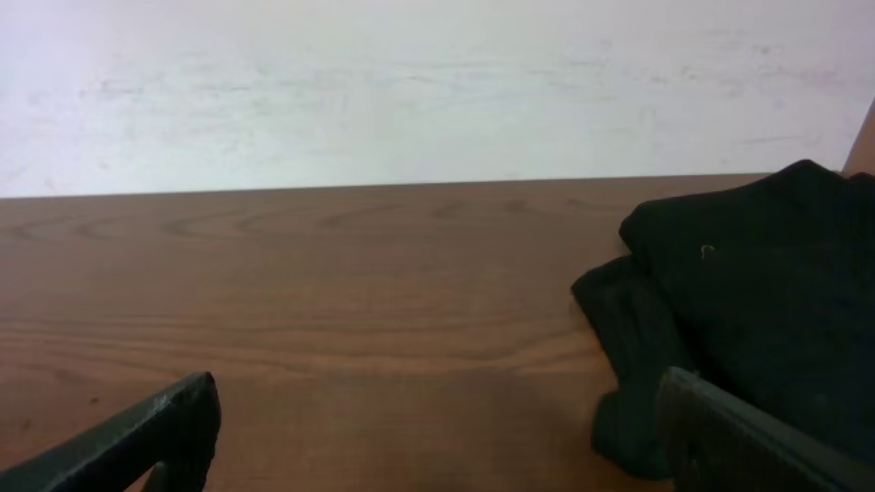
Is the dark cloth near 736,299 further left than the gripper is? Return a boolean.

false

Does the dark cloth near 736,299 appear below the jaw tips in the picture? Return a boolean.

false

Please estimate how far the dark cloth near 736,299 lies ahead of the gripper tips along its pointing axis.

6.9 inches

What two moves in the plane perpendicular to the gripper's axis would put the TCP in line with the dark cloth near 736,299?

7.7 inches right, 3.2 inches down

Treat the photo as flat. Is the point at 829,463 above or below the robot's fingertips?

below

